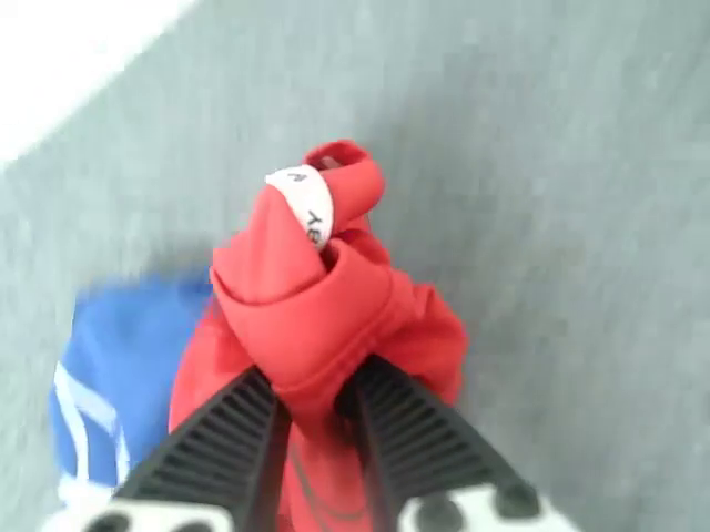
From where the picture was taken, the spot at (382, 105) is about 33.0 centimeters away.
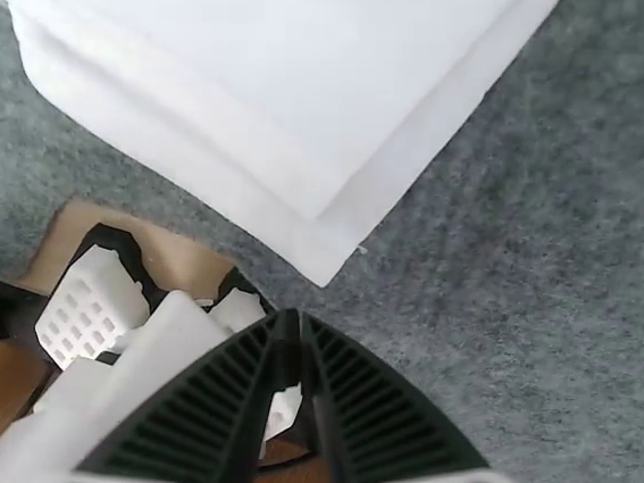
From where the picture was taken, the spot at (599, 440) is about 17.8 centimeters away.
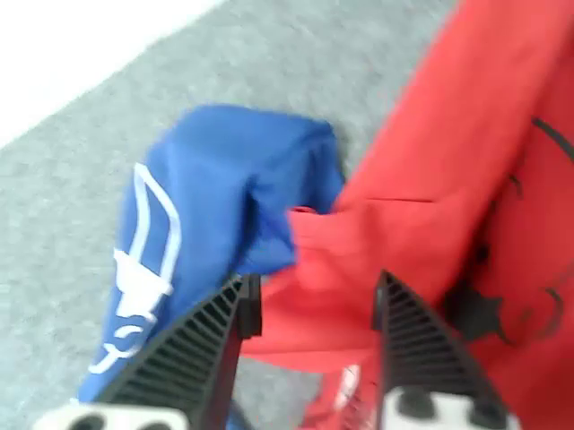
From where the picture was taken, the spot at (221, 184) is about 21.8 centimeters away.
